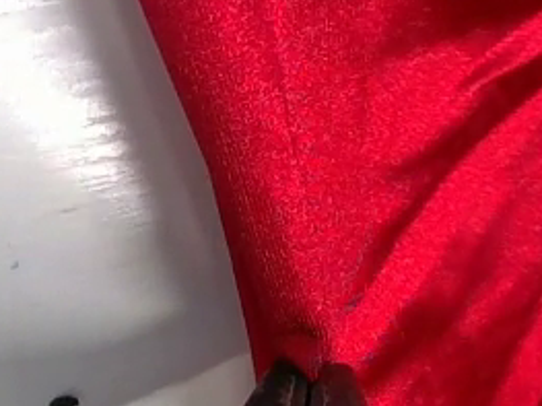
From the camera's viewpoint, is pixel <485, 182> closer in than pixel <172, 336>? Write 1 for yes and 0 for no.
0

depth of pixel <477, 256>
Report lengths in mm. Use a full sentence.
By my estimate, pixel <477, 256> is 175 mm from the camera.

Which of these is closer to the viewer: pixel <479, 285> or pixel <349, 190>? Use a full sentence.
Comparing pixel <479, 285> with pixel <349, 190>, the nearer to the camera is pixel <349, 190>.

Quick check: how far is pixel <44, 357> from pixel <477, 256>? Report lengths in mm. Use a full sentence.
The distance from pixel <44, 357> to pixel <477, 256> is 93 mm.

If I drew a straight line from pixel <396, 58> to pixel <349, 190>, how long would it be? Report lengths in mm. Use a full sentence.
The actual distance between pixel <396, 58> and pixel <349, 190> is close to 25 mm.

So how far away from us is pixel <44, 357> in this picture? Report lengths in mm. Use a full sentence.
The camera sees pixel <44, 357> at a depth of 134 mm.

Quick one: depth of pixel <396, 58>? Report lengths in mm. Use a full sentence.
In this image, the depth of pixel <396, 58> is roughly 148 mm.

